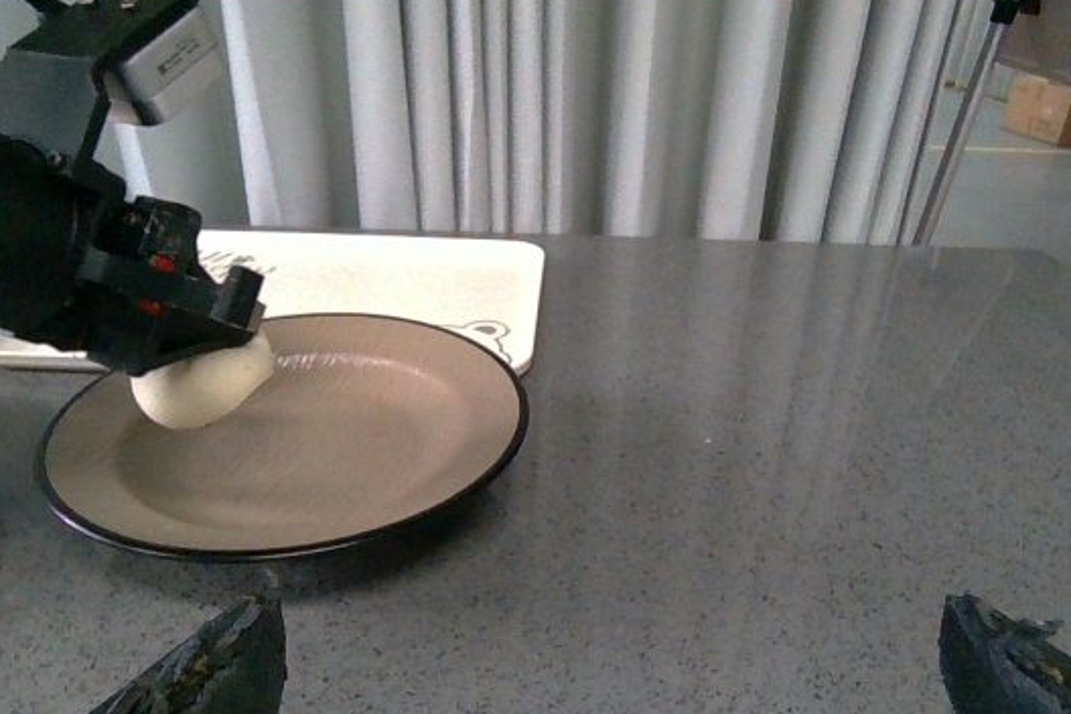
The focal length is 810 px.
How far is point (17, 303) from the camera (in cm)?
27.0
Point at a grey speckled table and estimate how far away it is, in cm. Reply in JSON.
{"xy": [794, 465], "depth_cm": 44.4}
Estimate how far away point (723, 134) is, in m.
0.766
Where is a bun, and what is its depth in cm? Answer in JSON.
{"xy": [199, 386], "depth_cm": 35.2}
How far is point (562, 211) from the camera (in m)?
0.801
